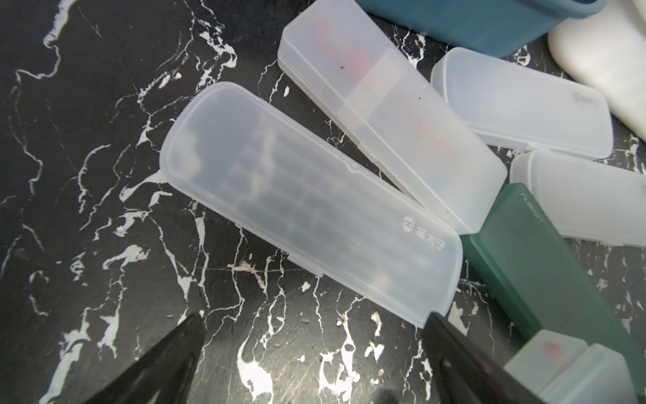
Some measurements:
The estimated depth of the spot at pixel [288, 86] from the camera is 6.9 inches.
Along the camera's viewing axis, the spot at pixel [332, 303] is 6.3 inches out.
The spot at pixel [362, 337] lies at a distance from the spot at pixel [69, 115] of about 9.0 inches.
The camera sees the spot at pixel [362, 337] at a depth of 6.3 inches.
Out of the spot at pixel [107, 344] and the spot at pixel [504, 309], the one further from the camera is the spot at pixel [504, 309].
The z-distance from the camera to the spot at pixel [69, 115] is 5.3 inches.
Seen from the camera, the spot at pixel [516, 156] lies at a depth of 8.8 inches.
